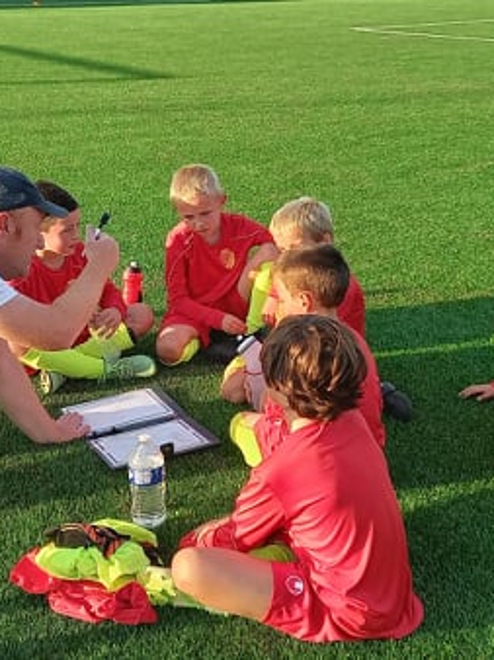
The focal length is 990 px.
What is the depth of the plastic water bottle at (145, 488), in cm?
372.3
